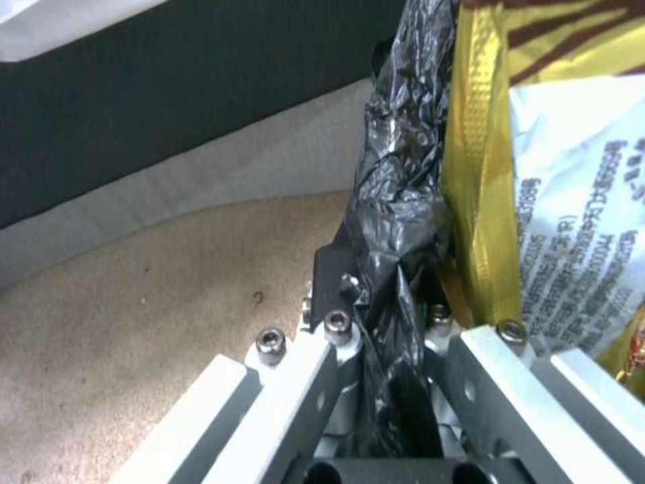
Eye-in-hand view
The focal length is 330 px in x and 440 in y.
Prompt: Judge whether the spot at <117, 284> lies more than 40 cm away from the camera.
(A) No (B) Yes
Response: (B)

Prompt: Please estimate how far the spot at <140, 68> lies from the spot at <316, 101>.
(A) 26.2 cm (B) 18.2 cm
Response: (B)

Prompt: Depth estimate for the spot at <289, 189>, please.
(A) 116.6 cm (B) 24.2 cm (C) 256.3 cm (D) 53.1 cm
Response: (D)

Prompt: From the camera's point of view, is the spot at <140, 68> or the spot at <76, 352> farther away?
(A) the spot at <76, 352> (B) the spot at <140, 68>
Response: (A)

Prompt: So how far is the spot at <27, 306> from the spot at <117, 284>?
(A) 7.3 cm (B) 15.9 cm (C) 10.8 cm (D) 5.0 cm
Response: (B)

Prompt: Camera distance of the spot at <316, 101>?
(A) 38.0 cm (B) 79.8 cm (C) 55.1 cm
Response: (A)

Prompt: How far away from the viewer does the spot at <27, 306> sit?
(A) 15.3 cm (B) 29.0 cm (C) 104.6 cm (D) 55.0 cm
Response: (D)

